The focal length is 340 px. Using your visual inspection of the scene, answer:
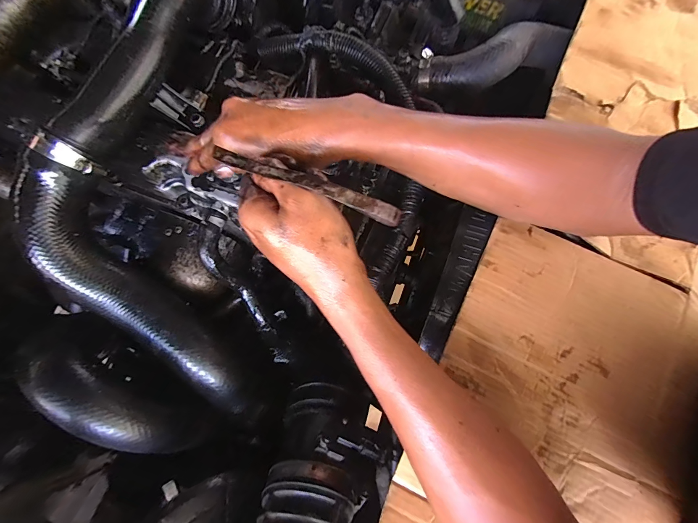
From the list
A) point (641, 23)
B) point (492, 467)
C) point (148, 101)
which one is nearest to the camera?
point (492, 467)

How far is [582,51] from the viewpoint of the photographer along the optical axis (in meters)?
0.38

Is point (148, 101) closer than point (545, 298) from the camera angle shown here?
No

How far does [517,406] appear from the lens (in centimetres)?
30.8

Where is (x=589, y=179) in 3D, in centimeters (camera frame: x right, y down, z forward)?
(19.8, -6.8, 27.7)

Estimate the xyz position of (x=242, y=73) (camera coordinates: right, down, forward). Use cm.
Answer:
(-14.2, -25.1, 44.6)

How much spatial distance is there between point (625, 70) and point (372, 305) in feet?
1.33

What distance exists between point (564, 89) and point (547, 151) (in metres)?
0.14

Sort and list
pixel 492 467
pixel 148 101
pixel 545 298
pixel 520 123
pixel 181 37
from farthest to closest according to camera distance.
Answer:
pixel 181 37 > pixel 148 101 > pixel 545 298 > pixel 520 123 > pixel 492 467

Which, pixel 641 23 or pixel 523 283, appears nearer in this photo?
pixel 523 283

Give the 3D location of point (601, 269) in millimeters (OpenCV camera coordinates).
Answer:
(249, 8, 330)

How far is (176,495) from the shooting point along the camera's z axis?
0.32 m

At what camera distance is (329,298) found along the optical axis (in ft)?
0.78

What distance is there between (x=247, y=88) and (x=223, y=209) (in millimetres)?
178

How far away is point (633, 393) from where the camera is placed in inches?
12.82

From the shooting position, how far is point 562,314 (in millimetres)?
324

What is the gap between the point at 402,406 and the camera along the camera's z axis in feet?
0.78

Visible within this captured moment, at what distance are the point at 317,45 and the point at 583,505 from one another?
55.5 cm

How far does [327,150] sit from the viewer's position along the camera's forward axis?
286 mm

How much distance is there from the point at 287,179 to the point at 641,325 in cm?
35.4

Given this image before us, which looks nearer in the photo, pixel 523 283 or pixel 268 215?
pixel 268 215

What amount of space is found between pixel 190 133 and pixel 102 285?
19.4cm

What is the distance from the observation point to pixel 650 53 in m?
0.40
